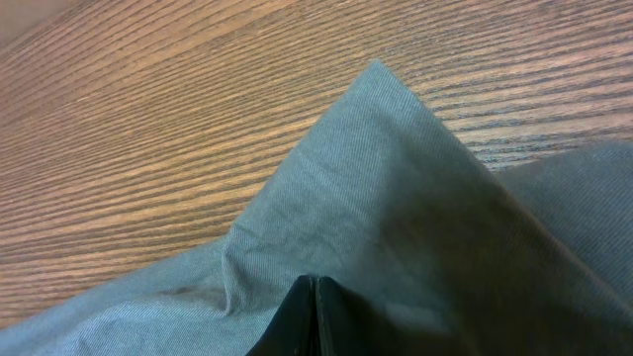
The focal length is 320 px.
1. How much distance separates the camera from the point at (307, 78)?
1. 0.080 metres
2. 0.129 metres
2. 0.129 metres
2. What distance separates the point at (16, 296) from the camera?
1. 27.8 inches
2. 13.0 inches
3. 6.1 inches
3. 6.1 inches
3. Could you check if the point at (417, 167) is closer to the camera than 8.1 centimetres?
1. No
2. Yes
1. No
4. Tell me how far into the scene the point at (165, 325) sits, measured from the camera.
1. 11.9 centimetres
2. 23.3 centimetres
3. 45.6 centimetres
1. 11.9 centimetres
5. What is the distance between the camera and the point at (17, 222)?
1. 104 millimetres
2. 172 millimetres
2. 172 millimetres
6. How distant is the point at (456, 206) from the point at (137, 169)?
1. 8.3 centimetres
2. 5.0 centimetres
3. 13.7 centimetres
3. 13.7 centimetres
